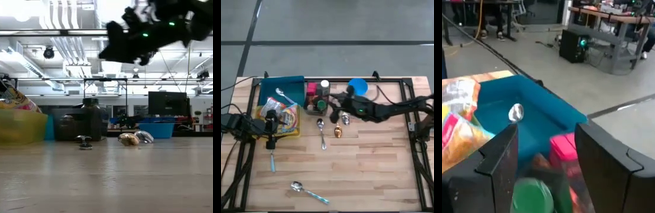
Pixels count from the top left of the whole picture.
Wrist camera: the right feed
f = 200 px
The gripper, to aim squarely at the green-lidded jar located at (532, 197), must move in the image down.
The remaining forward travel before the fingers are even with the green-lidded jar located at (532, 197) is 5.1 cm.
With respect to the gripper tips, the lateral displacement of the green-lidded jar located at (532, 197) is 1.0 cm left.
